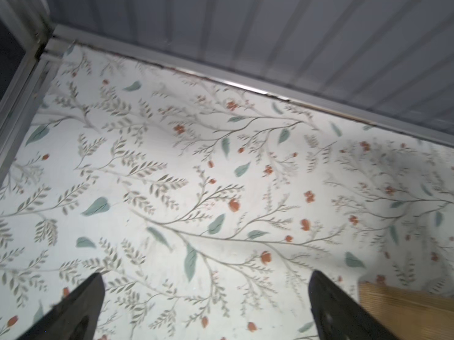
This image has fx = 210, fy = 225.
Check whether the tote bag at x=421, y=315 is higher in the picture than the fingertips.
no
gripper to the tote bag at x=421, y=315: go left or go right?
right
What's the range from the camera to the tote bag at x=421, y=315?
218 mm
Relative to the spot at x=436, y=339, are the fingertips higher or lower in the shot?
higher
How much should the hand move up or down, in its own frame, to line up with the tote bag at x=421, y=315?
down by 145 mm
